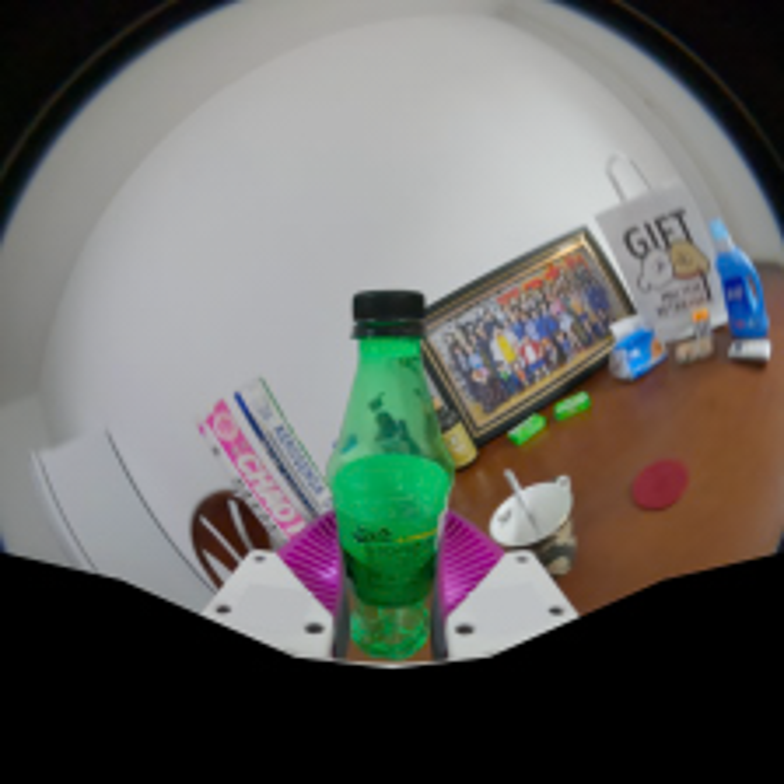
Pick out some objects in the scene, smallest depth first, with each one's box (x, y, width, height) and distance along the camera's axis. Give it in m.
- blue tissue pack: [609, 318, 59, 64]; 0.494 m
- green small box: [553, 392, 39, 28]; 0.561 m
- green small box: [508, 413, 38, 31]; 0.607 m
- brown bottle: [434, 399, 46, 70]; 0.635 m
- framed group photo: [424, 228, 210, 216]; 0.693 m

